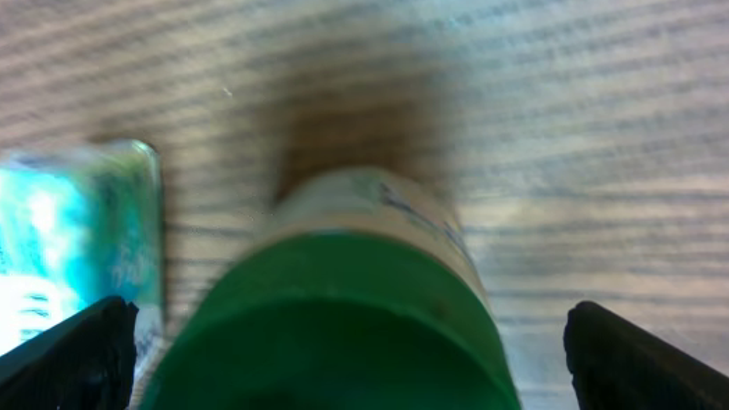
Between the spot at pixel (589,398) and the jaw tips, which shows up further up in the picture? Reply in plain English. In the picture, the jaw tips appear further up.
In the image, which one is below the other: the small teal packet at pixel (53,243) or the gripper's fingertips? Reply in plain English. The gripper's fingertips appear below the small teal packet at pixel (53,243) in the image.
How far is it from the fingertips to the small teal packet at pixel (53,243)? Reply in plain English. Distance from the claw tips to the small teal packet at pixel (53,243) is estimated at 0.074 m.
